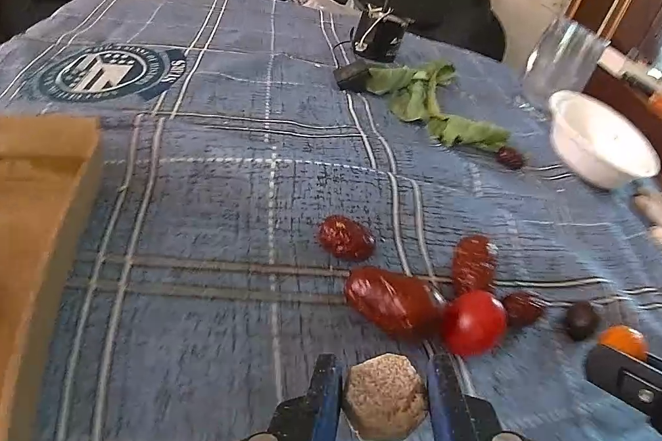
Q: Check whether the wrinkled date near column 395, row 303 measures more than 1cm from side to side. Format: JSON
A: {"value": true}
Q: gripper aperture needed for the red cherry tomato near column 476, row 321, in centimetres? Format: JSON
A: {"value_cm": 3.1}
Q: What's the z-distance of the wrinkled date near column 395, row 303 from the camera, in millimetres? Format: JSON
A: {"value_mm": 169}
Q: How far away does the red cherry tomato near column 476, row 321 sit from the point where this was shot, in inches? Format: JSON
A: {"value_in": 6.9}
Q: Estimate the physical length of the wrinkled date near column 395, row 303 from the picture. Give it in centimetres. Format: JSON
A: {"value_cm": 4.4}
